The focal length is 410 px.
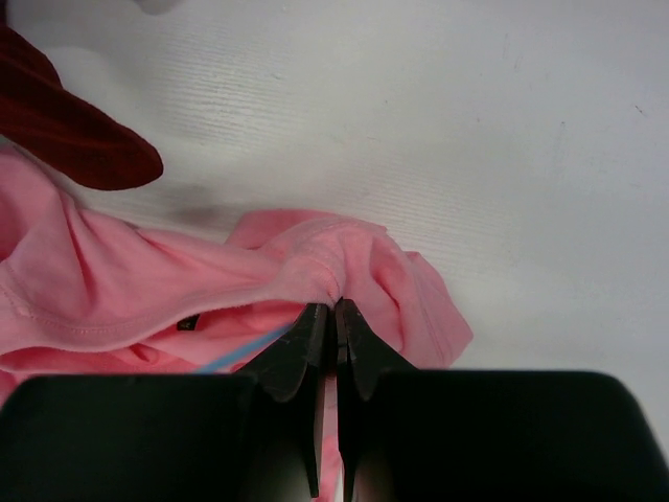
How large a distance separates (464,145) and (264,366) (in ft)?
0.726

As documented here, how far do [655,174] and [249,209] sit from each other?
27.0 centimetres

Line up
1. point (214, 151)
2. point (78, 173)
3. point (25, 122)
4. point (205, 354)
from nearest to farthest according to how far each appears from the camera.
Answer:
1. point (25, 122)
2. point (78, 173)
3. point (205, 354)
4. point (214, 151)

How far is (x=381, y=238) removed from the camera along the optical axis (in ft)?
0.665

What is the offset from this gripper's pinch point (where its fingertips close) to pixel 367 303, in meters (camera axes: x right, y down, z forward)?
(0.018, 0.006, 0.051)

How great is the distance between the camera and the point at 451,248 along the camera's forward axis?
0.266 metres

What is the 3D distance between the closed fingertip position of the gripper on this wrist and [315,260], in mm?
52

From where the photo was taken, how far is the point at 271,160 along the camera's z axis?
252 mm

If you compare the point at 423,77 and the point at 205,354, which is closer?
the point at 205,354

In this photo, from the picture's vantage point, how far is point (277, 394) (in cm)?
6.4

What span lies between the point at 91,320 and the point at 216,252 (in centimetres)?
7.4

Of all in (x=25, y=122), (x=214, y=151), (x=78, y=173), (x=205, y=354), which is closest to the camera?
(x=25, y=122)

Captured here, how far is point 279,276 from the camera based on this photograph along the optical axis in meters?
0.205

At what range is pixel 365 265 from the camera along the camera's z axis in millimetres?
201

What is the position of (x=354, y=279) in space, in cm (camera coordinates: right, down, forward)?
(1.2, 1.5, 20.1)

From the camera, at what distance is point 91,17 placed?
0.772 ft

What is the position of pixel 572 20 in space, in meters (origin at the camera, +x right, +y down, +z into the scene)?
(0.153, -0.145, 0.259)

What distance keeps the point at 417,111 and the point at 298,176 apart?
0.085m

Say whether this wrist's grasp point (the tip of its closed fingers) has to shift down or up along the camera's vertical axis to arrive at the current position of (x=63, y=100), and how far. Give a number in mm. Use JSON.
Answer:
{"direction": "up", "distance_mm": 67}

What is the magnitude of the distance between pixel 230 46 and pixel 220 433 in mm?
251

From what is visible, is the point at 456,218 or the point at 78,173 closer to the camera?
the point at 78,173

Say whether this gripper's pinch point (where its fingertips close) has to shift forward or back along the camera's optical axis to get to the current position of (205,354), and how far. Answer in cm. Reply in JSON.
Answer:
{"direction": "forward", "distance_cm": 6.9}

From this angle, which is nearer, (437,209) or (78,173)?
(78,173)

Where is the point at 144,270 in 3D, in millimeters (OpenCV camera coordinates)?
(-106, 12, 234)

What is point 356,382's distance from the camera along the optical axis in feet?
0.247

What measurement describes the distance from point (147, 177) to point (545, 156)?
0.237 m

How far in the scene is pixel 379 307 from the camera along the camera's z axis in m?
0.202
